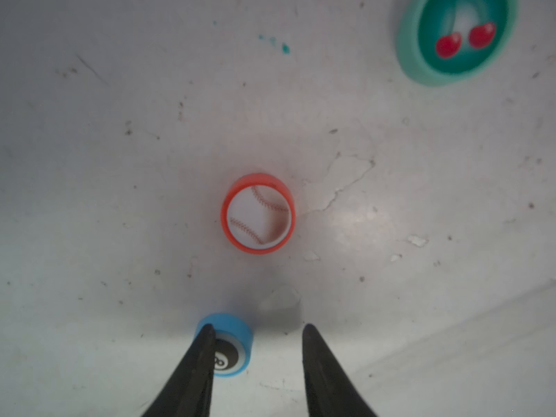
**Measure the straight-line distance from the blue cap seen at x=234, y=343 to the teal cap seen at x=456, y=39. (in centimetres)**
approx 11.7 centimetres

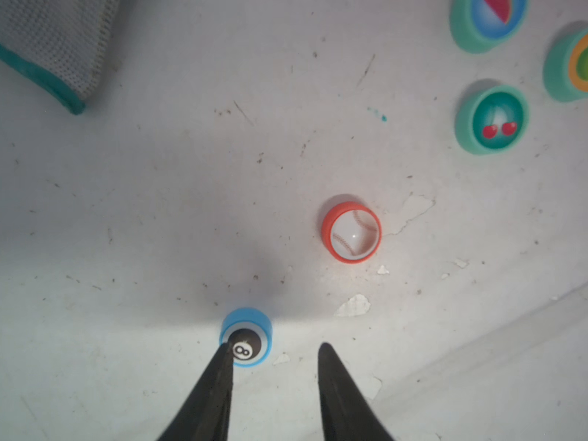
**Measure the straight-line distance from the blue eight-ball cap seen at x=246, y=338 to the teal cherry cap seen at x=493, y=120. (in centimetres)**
approx 13.9 centimetres

